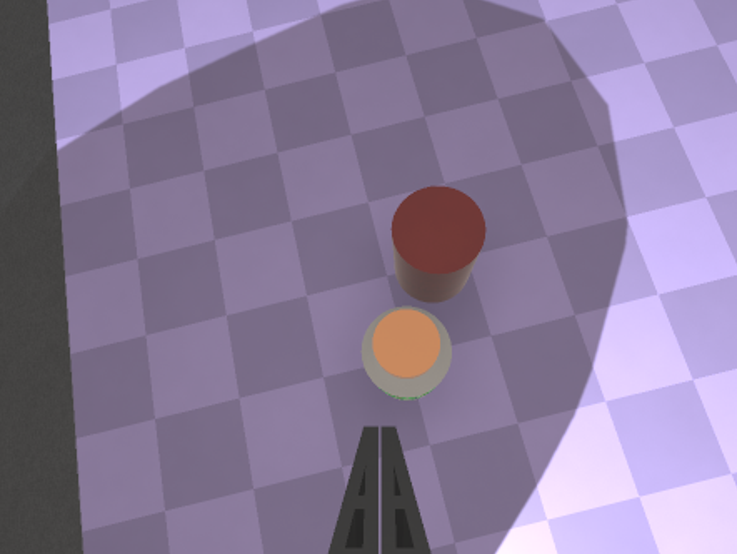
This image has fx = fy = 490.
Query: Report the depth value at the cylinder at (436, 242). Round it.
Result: 25cm
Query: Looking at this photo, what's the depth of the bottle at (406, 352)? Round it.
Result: 21cm
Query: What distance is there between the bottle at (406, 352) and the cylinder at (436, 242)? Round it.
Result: 7cm
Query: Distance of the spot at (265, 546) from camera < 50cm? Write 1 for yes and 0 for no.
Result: 1
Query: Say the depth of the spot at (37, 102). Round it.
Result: 155cm
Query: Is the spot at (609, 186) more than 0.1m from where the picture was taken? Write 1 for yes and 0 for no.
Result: 1
